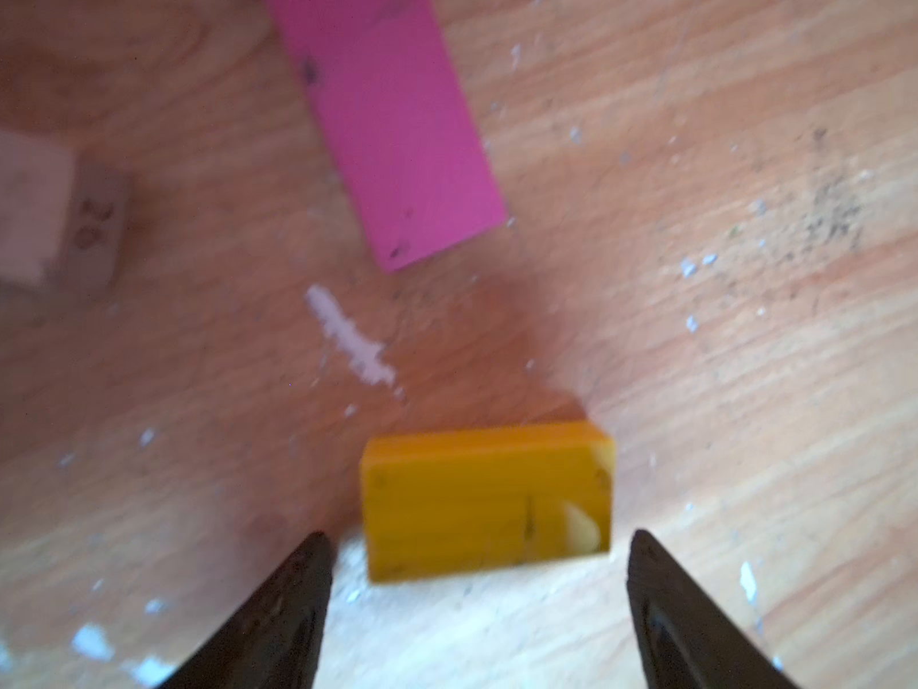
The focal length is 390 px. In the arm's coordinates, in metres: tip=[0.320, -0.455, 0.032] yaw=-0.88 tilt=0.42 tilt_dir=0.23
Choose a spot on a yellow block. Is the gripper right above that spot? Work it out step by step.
Yellow block: pixel (500, 496)
Spot straight below the gripper: (479, 551)
Error right in the picture ≈ 0.003 m
Error up in the picture ≈ 0.017 m
Picture right, in the arm's axes = (cos(yaw), sin(yaw)) = (cos(-0.88), sin(-0.88)) = (0.637, -0.771)
Picture up, in the arm's axes = (-sin(yaw), cos(yaw)) = (0.771, 0.637)
Move = error right × picture right + error up × picture up = 0.003 × (0.637, -0.771) + 0.017 × (0.771, 0.637) = (0.015, 0.009) m
New position = tip + move = (0.320, -0.455) + (0.015, 0.009) = (0.335, -0.446) m
Length of the move = √(0.015² + 0.009²) = 0.017 m
Lined up (within 0.02 m)? 0.017 < 0.02, so yes
